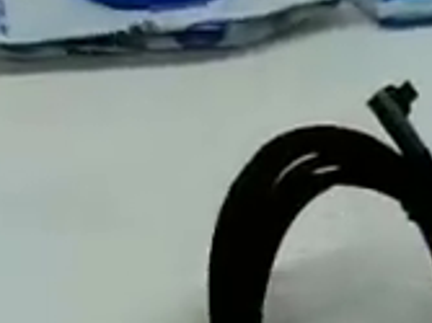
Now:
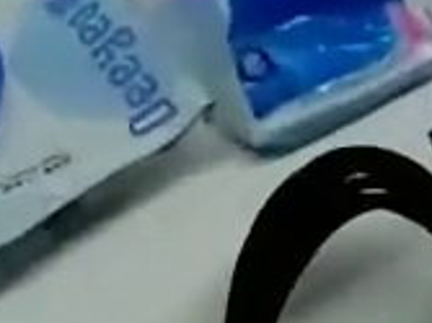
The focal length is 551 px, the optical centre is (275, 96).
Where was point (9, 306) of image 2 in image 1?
[245, 60]
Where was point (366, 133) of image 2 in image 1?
out of view
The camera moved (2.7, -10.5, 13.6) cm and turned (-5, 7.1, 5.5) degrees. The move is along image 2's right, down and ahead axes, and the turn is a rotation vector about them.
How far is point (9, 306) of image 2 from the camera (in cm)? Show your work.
In image 1: (245, 60)
Lens distortion: too large to triangulate
Depth by eye ~ 14.6 cm
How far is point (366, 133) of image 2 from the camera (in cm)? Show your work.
In image 1: out of view, so can't triangulate
Depth by eye ~ 22.7 cm
